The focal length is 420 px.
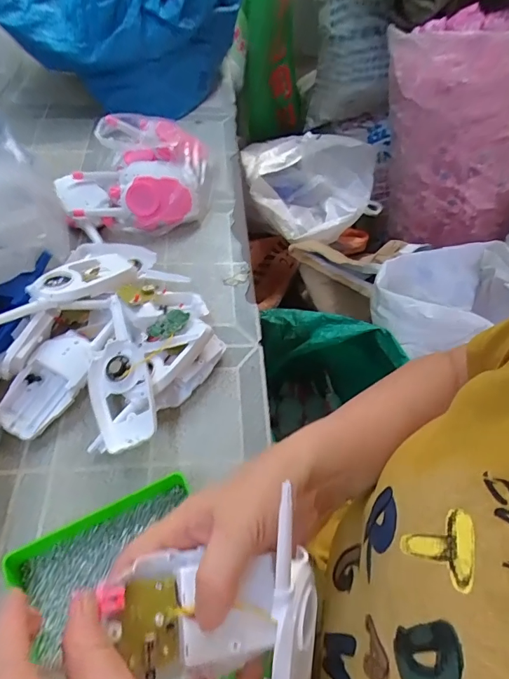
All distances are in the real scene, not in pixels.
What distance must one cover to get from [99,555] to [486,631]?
11.00 inches

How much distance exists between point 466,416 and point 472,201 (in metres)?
0.98

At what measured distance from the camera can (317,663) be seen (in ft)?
1.01

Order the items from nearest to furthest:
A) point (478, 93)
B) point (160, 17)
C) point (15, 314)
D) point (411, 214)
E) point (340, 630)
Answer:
point (340, 630), point (15, 314), point (160, 17), point (478, 93), point (411, 214)

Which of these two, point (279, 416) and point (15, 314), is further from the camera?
point (279, 416)

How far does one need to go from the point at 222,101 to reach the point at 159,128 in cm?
29.6

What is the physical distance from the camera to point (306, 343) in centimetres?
86.7

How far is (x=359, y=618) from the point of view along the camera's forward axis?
281 millimetres

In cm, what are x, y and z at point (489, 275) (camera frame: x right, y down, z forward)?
(55.9, -15.3, 99.3)

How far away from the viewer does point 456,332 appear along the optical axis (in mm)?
839

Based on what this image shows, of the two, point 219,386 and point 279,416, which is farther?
point 279,416

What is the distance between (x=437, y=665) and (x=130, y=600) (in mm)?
159

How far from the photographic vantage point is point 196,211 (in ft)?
1.95

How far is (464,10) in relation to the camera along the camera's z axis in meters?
0.89

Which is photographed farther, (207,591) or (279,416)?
(279,416)

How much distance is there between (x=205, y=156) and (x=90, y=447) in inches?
18.85

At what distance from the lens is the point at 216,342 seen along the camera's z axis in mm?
465

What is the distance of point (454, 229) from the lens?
1.10 meters

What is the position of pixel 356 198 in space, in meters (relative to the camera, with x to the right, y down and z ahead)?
(0.278, -0.383, 1.136)

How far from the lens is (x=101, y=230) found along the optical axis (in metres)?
0.58

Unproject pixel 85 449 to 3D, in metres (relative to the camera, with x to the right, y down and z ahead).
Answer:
(-0.163, 0.107, 0.403)

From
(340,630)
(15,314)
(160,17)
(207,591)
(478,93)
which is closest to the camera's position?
(207,591)

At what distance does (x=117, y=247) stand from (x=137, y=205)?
85 millimetres
